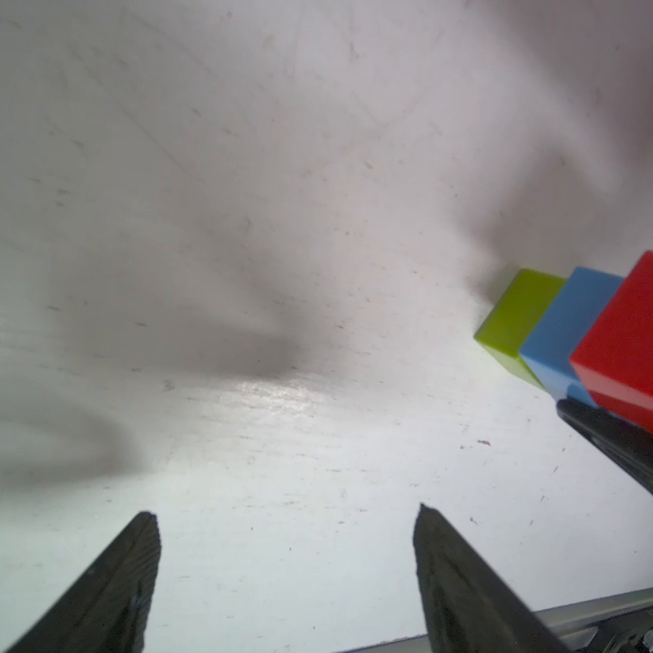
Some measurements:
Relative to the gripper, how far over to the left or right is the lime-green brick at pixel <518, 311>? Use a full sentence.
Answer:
The left/right displacement of the lime-green brick at pixel <518, 311> relative to the tool tip is 84 mm right.
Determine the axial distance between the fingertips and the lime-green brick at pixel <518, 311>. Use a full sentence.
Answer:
The forward offset of the lime-green brick at pixel <518, 311> from the gripper's fingertips along the tool axis is 58 mm.
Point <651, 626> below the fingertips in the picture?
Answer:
Yes.
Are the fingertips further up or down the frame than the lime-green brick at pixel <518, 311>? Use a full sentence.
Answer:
The fingertips are further down in the frame.
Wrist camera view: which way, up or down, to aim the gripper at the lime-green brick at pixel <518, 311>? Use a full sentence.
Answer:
To face the lime-green brick at pixel <518, 311> head-on, the arm should shift in its camera frame up.
